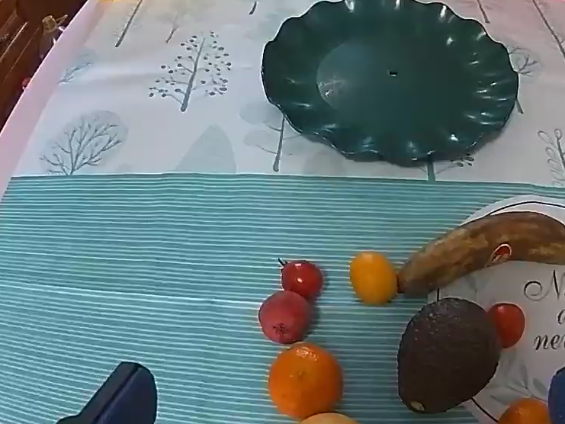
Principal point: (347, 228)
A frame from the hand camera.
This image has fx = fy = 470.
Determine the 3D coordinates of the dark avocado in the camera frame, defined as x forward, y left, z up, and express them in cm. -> (25.0, -5.6, -6.3)
